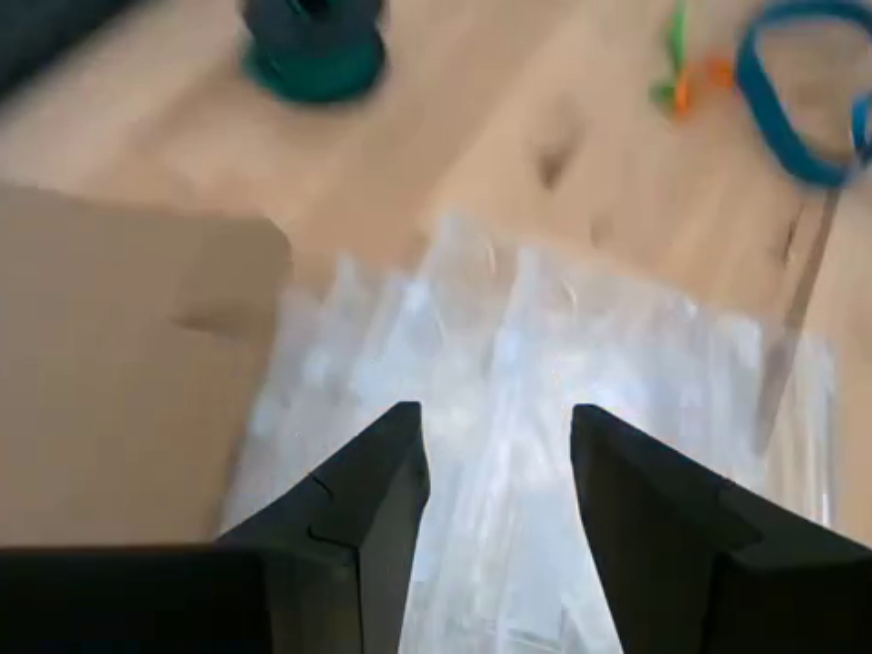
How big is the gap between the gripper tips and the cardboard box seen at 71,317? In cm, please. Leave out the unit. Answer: 15.7
